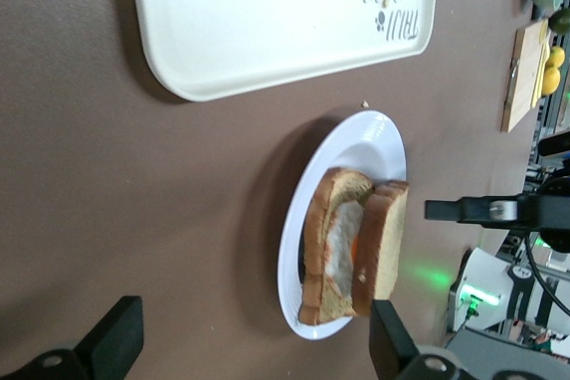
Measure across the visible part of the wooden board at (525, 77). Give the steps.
Physical size ≈ 24.1 cm
Opposite edges: (518, 122), (534, 23)
Size in the image = sqrt((534 - 518)^2 + (122 - 23)^2) = 100 px
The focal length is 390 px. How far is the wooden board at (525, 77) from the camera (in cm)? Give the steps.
Depth = focal length * physical size / size in the image = 390 * 24.1 / 100 = 94.0 cm
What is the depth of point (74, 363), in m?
0.103
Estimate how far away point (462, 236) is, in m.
0.850
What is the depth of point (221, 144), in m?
0.264
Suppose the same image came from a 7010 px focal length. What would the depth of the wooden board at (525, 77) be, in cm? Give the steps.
Depth = focal length * physical size / size in the image = 7010 * 24.1 / 100 = 1689.4 cm
